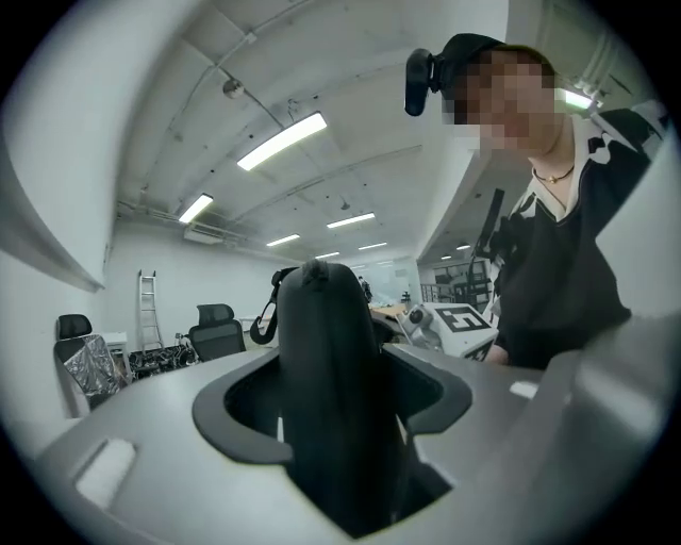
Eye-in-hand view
Q1. does the point at (223,211) sit further than 20 ft away from the lens
Answer yes or no.
A1. No.

Q2. Where along the depth axis is the point at (372,149), counting from the camera in feet?
A2. 7.8 ft.

Q3. For my depth test, please say which of the point at (268,151) and the point at (189,279) is the farther object.
A3. The point at (189,279).

Q4. Which is the closer of the two, the point at (228,311) or the point at (282,200)?
A4. The point at (228,311).

Q5. the camera and the point at (293,235) less than 10 ft apart? Answer yes or no.
A5. No.

Q6. From the point at (372,149), how far is the point at (282,200) in feet?
A6. 7.8 ft.

